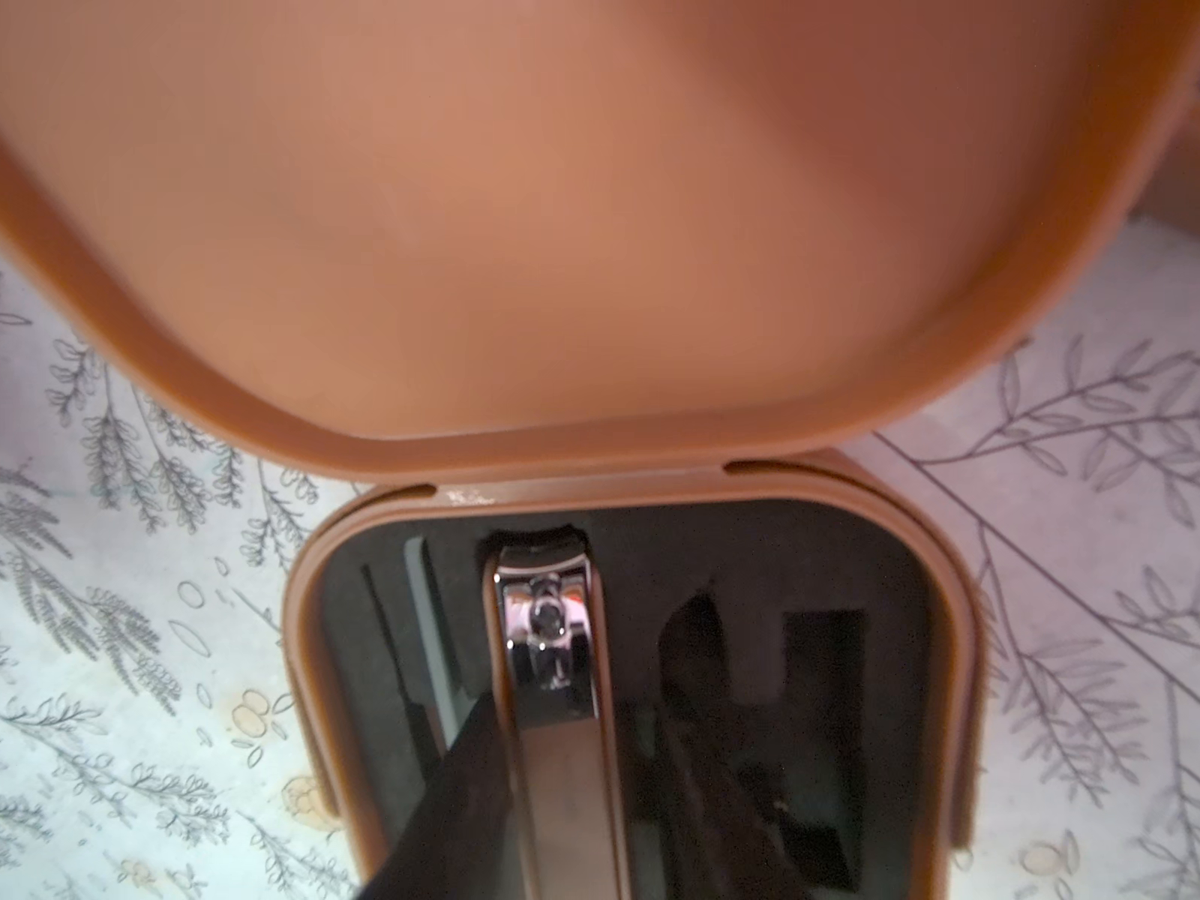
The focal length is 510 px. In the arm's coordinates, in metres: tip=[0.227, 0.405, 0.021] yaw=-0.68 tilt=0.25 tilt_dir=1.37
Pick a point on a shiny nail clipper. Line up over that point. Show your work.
Shiny nail clipper: pixel (547, 622)
Spot straight below the gripper: (583, 732)
Error right in the image ≈ -0.006 m
Error up in the image ≈ 0.023 m
Image right, in the arm's axes = (cos(yaw), sin(yaw)) = (cos(-0.68), sin(-0.68)) = (0.778, -0.629)
Image up, in the arm's axes = (-sin(yaw), cos(yaw)) = (0.629, 0.778)
Move = error right · image right + error up · image up = -0.006 · (0.778, -0.629) + 0.023 · (0.629, 0.778) = (0.010, 0.022) m
Target = tip + move = (0.227, 0.405) + (0.010, 0.022) = (0.237, 0.427) m
Length of the move = √(0.010² + 0.022²) = 0.024 m
Already lined up (within 0.02 m)? 0.024 ≥ 0.02, so no
